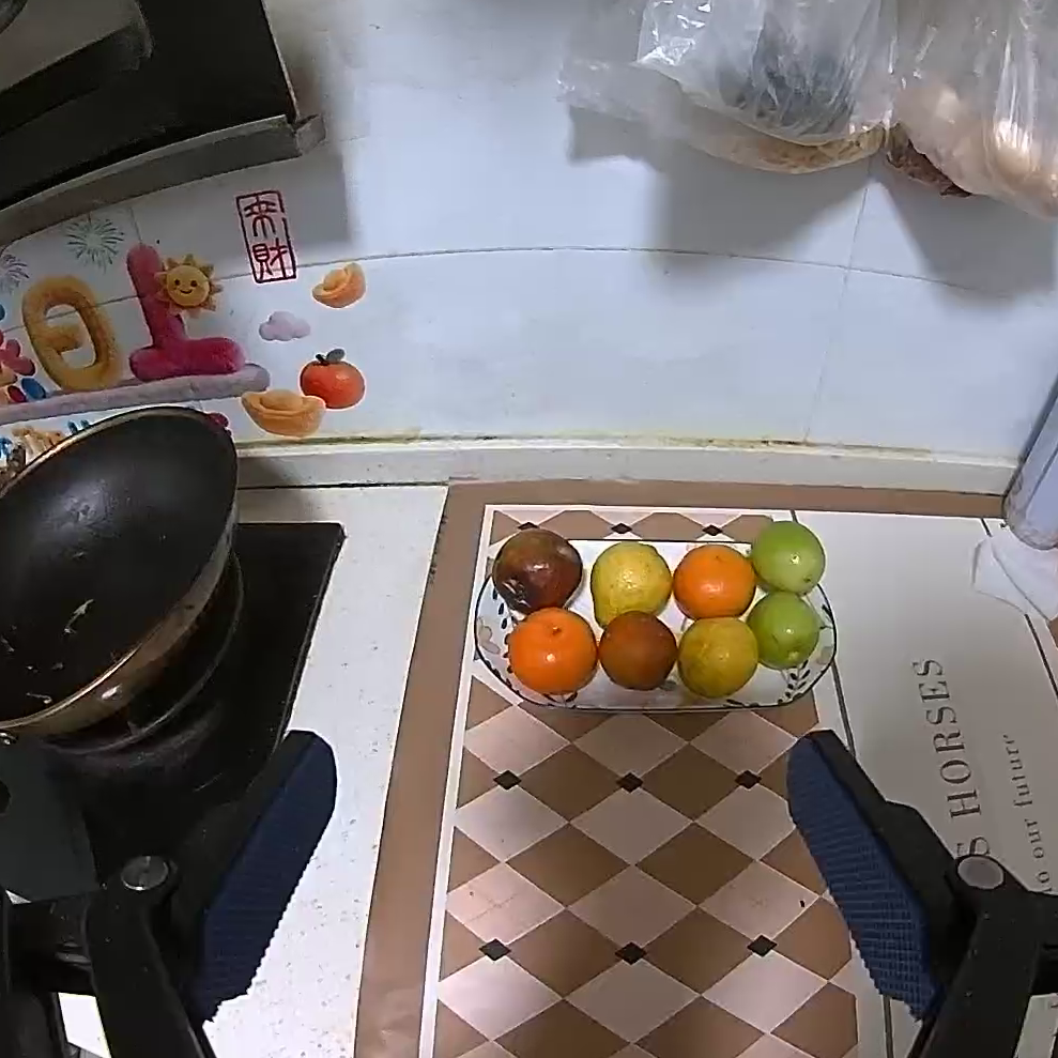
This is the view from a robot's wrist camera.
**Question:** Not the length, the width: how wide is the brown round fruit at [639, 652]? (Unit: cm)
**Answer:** 5.3 centimeters

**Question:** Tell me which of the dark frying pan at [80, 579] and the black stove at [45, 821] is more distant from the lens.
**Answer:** The dark frying pan

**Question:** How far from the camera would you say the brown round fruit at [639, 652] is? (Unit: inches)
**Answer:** 17.2 inches

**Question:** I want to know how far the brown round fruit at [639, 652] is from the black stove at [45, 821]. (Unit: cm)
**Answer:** 49.8 centimeters

